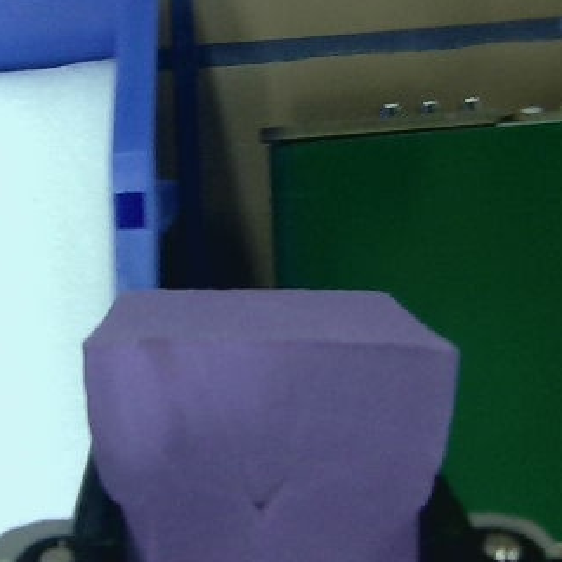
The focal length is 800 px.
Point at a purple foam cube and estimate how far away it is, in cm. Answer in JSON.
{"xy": [267, 425], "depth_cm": 12.7}
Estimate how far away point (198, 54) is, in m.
0.326
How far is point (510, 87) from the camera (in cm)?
32.4
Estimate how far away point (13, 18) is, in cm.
29.0
